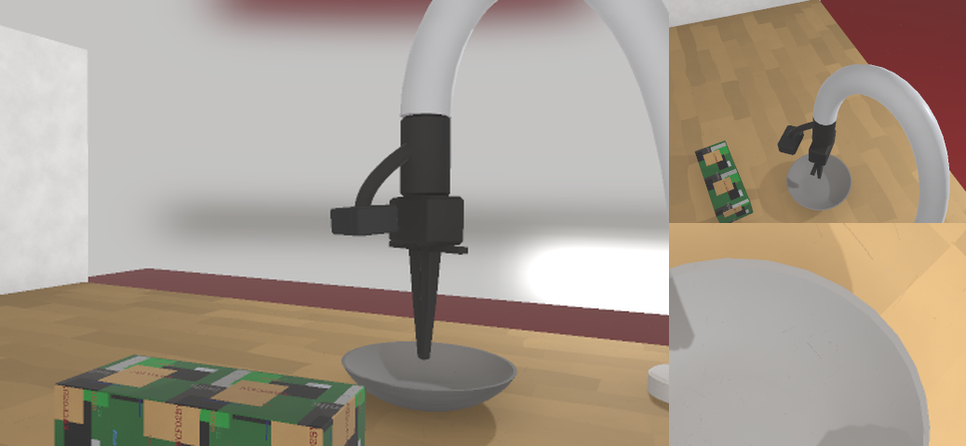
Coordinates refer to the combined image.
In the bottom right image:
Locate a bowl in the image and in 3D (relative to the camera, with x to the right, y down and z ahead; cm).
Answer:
[726, 406], at (-3.8, 3.1, 14.5)

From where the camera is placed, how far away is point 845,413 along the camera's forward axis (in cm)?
15.4

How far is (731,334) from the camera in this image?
5.45 inches

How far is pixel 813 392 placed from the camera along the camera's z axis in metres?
0.15

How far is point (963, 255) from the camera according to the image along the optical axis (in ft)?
0.55

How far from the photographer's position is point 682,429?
0.465 feet

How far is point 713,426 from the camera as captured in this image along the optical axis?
0.475 ft
